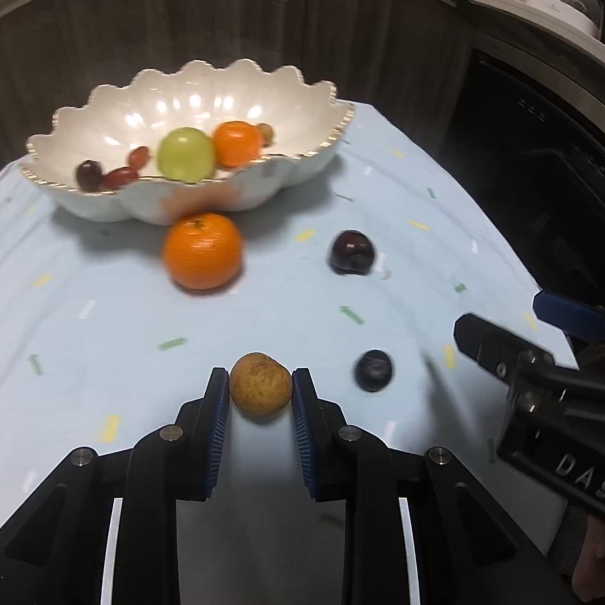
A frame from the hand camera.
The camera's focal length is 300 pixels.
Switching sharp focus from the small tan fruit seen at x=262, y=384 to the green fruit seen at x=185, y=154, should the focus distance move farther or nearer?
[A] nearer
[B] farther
[B]

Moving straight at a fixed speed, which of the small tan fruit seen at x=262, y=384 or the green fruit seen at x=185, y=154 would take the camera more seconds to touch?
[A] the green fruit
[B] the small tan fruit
[A]

